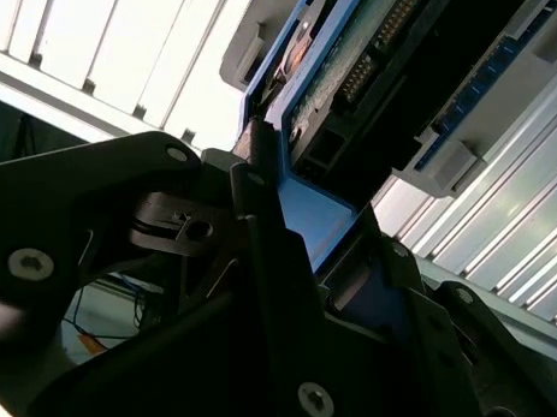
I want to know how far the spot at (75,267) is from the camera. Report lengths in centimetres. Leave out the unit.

7.4

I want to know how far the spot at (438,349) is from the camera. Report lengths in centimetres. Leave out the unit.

9.2

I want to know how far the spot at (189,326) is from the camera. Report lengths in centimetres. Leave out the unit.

7.9

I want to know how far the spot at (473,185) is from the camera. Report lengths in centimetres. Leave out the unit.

39.0

